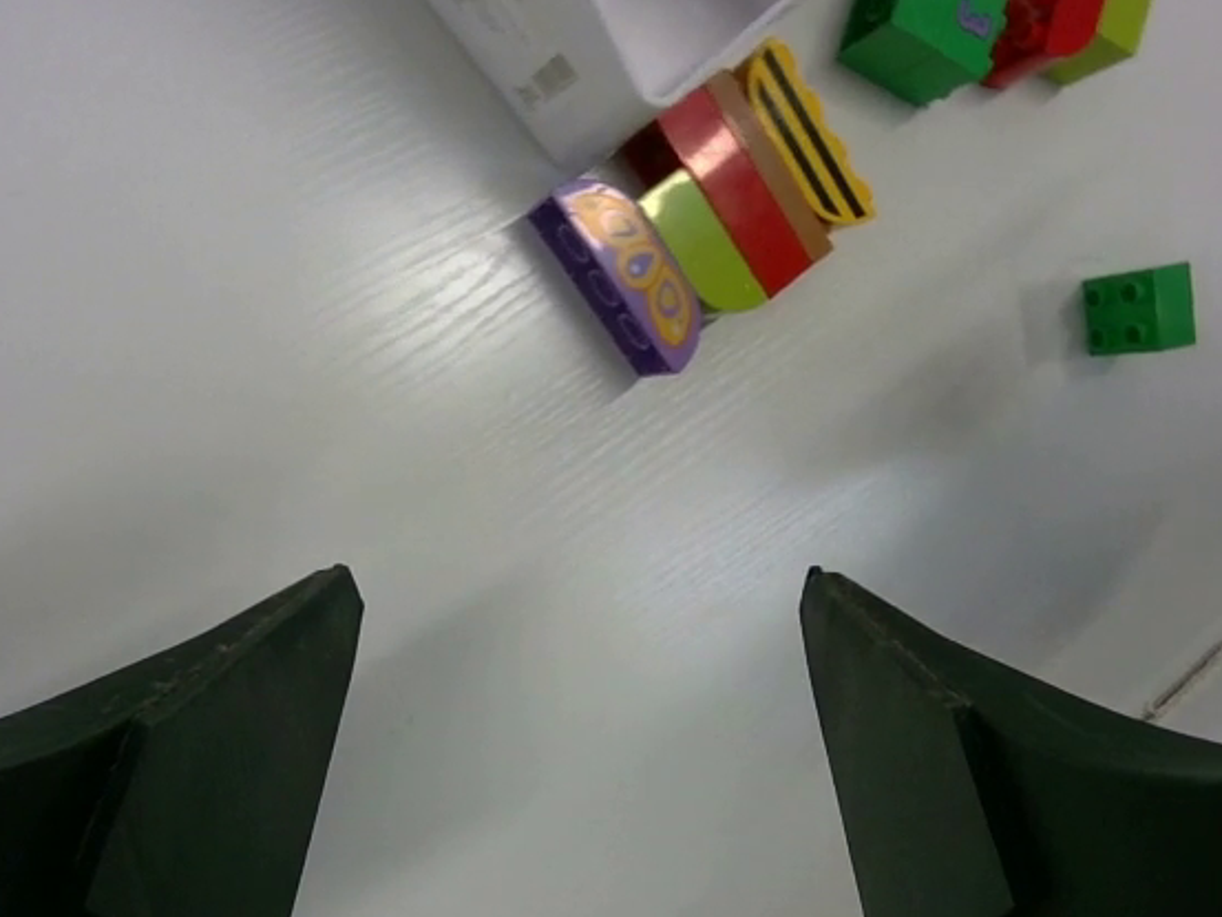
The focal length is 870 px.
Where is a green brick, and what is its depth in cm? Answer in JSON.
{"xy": [1134, 310], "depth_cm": 32.4}
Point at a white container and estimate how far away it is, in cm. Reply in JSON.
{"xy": [591, 40], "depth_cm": 20.1}
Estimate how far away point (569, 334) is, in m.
0.275
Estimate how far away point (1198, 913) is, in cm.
5.5
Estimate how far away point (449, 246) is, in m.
0.261
